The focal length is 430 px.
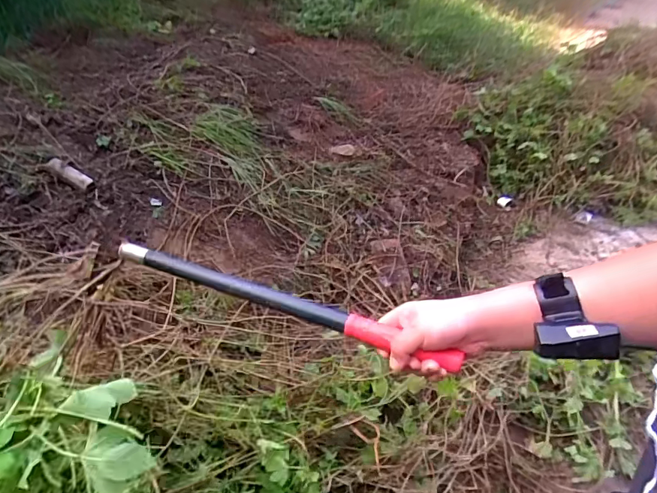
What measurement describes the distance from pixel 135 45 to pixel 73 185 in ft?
2.78

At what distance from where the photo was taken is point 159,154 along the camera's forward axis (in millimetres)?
1413

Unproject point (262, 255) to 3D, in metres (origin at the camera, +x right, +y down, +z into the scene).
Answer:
(-0.217, 0.030, 1.379)

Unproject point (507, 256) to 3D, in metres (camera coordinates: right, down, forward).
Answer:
(0.706, 0.040, 1.758)

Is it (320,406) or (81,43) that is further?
(81,43)

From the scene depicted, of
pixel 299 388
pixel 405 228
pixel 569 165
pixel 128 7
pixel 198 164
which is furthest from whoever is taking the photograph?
pixel 128 7

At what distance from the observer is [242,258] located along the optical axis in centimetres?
134.3

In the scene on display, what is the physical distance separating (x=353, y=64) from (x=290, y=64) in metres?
0.43

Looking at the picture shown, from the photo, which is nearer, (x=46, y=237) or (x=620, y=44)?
(x=46, y=237)

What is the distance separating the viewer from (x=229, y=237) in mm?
1339

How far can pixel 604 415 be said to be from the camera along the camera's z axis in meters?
1.28

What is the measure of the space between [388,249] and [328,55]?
1185 mm

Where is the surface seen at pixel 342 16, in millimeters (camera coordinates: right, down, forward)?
(71, -1231, 2303)

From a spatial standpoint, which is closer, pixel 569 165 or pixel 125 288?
pixel 125 288

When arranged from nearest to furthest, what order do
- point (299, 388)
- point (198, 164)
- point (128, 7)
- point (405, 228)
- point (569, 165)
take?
point (299, 388) → point (198, 164) → point (405, 228) → point (569, 165) → point (128, 7)

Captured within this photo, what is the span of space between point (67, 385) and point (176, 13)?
6.872ft

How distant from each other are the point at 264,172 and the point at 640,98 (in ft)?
5.16

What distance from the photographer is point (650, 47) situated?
2163 mm

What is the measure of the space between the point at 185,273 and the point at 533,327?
43.9 cm

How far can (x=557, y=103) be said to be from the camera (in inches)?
73.47

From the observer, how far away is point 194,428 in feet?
2.95

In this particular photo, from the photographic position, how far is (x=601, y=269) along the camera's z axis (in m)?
0.45

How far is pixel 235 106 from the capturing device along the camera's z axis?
1.66m
